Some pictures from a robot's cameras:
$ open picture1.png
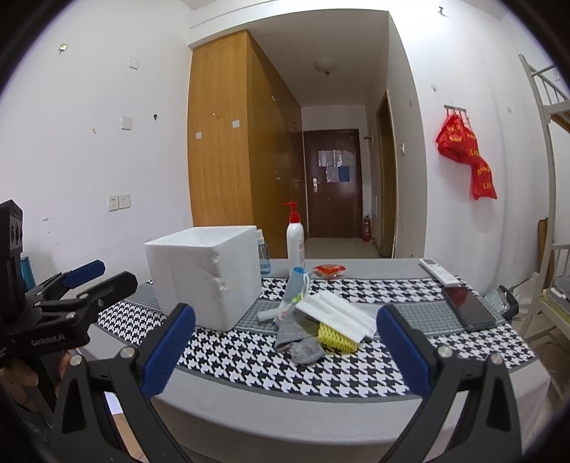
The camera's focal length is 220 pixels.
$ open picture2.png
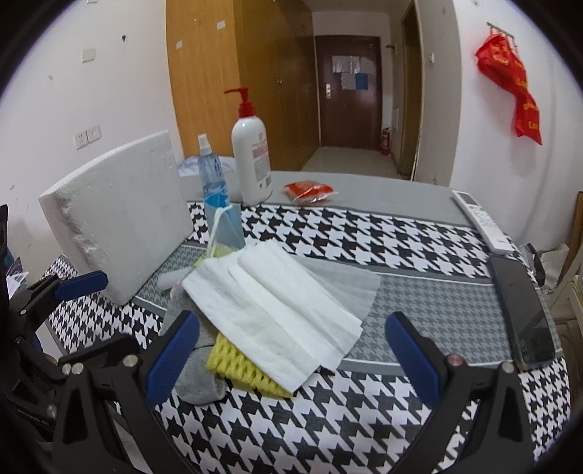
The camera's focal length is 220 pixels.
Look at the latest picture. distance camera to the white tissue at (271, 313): 15 cm
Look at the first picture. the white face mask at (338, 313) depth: 33 cm
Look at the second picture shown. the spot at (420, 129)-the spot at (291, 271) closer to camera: the spot at (291, 271)
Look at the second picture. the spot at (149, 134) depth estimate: 113 cm
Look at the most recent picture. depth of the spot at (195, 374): 14 cm
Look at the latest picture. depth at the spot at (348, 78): 271 cm
